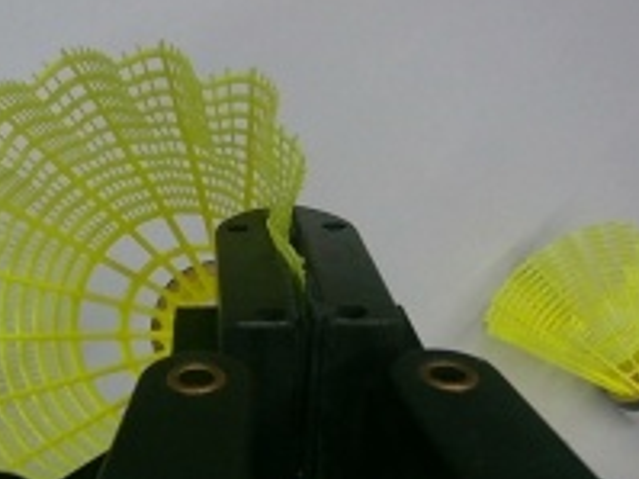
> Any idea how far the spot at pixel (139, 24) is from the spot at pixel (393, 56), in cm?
11.9cm
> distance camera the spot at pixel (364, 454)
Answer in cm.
8.8cm
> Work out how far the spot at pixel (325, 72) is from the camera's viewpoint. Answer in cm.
32.8cm
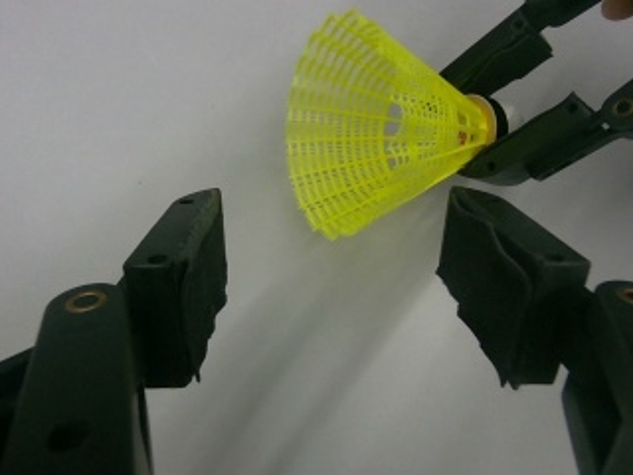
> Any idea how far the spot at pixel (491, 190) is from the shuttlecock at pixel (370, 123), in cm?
8.4cm
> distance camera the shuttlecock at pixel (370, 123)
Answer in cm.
13.5cm
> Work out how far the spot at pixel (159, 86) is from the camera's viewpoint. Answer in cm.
18.3cm
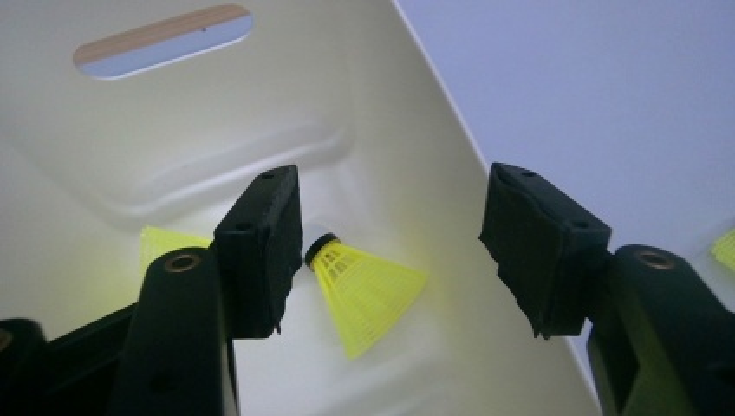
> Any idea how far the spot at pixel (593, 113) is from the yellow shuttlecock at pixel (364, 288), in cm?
23.8cm
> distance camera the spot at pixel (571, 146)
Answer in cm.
29.5cm
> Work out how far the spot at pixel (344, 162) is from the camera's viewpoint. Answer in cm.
27.5cm
